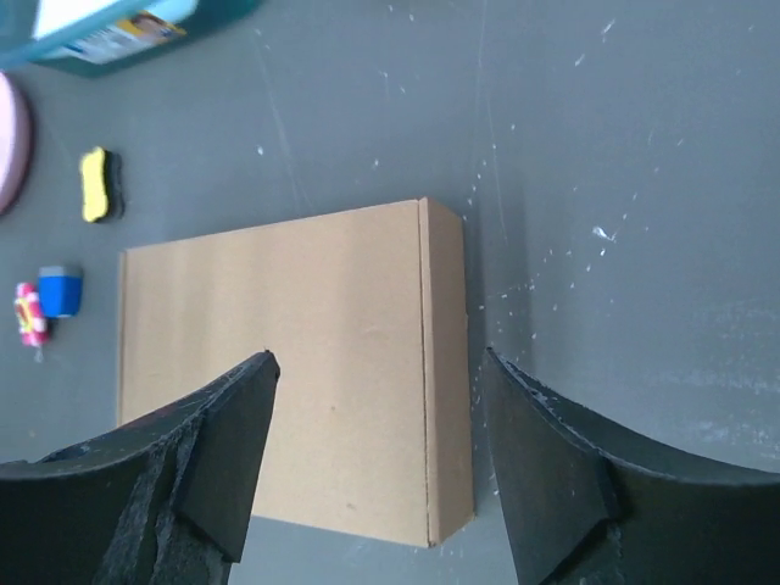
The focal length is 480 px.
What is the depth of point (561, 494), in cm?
8.5
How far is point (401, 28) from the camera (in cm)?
34.0
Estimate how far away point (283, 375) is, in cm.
28.8
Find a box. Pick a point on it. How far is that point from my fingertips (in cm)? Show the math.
Where the fingertips would meet: at (377, 361), depth ≈ 14.9 cm
Box: at (354, 295), depth ≈ 27.0 cm
Forward = object depth - fingertip depth = 27.0 - 14.9 = 12.1 cm
Right of the fingertips ≈ -1.6 cm
Down from the fingertips ≈ -2.1 cm
Distance = √(forward² + right² + down²) = √(12.1² + (-1.6)² + (-2.1)²) = 12.4 cm
